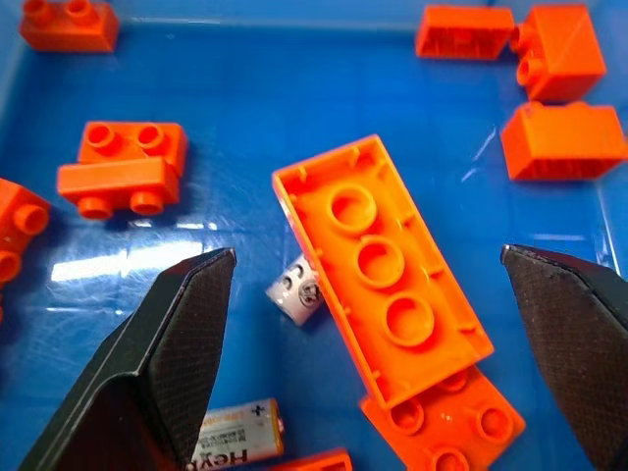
est. distance the long orange brick at (x=383, y=266) to the point at (x=568, y=306)	4.3 cm.
range to the point at (x=621, y=308)	6.5 cm.
relative depth the batteries at (x=295, y=290) wrt the point at (x=205, y=366)	3.5 cm.
est. distance the batteries at (x=295, y=290) to the point at (x=83, y=130)	10.4 cm.
camera-to-long orange brick at (x=383, y=266) distance	10.6 cm.
